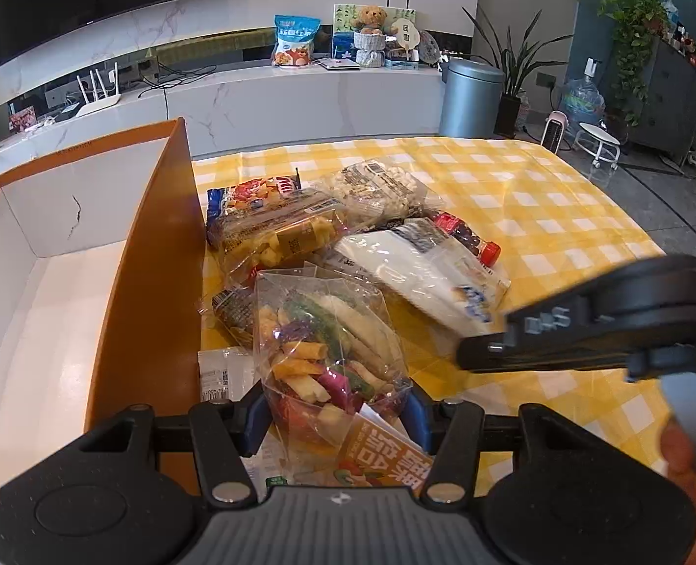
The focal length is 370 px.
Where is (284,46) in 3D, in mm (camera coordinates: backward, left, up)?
(-1265, 256, 981)

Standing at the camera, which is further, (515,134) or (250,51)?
(515,134)

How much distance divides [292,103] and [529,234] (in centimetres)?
120.6

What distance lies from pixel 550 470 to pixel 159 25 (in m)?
1.678

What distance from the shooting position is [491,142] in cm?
52.3

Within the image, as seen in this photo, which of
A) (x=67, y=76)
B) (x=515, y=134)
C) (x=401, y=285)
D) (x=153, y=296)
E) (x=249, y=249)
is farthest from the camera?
(x=515, y=134)

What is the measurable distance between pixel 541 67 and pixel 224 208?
215.2 cm

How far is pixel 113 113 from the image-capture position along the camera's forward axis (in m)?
1.055

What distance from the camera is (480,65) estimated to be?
121.7 cm

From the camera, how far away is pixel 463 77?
1.204 meters

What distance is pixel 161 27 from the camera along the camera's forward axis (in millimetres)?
1065

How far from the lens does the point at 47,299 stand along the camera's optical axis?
9.73 inches

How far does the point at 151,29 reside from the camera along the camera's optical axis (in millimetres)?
1054

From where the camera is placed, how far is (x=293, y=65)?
4.278ft

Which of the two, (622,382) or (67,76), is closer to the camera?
(622,382)

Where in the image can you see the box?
(152, 266)

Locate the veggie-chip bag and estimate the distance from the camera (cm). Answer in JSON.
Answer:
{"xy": [326, 349], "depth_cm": 13.3}

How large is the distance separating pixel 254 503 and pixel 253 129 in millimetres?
1448

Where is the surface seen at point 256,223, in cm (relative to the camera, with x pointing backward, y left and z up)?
(-26.1, 6.7, 4.4)
